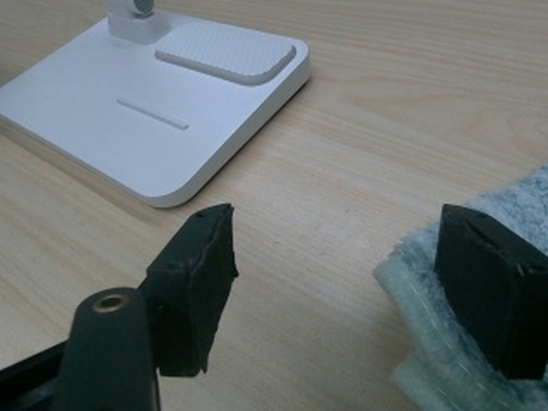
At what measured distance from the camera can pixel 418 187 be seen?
15.3cm

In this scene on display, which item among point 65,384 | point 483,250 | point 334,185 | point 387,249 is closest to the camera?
point 65,384

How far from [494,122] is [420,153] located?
4.1cm

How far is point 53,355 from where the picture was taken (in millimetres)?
65

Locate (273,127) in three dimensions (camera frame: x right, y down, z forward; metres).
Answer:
(0.000, -0.040, 0.193)

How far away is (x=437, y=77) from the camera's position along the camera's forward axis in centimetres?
19.6

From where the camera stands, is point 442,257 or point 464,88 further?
point 464,88

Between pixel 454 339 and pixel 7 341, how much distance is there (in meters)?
0.155

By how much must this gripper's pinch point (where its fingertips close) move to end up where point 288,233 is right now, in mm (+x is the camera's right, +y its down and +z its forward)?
(-11, 5, 40)

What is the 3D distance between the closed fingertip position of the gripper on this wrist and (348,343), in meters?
0.040

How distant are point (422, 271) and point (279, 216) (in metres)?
0.076

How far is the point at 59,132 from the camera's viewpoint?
0.201 metres

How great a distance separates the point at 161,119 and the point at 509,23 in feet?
0.697

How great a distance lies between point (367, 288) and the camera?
5.13 inches

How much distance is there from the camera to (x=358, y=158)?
169 mm

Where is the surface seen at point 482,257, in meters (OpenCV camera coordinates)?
(0.042, 0.010, 0.071)

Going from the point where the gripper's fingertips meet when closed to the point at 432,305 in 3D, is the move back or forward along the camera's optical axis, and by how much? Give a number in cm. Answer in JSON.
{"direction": "back", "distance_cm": 2.5}

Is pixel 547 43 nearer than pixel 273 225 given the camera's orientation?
No

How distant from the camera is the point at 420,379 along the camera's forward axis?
0.340 ft

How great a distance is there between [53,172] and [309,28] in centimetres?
17.9

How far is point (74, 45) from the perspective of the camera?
0.259 m

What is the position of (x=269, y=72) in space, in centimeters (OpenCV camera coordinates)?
(-0.2, -6.8, 19.0)

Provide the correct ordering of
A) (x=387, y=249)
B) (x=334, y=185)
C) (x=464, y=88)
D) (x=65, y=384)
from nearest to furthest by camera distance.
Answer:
(x=65, y=384) < (x=387, y=249) < (x=334, y=185) < (x=464, y=88)

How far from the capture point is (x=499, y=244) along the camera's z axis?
7.0 centimetres

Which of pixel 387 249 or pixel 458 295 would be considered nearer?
pixel 458 295

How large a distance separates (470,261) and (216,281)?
0.055 m

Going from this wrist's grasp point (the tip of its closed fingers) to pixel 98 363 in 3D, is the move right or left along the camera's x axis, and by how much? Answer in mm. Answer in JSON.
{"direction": "left", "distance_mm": 42}
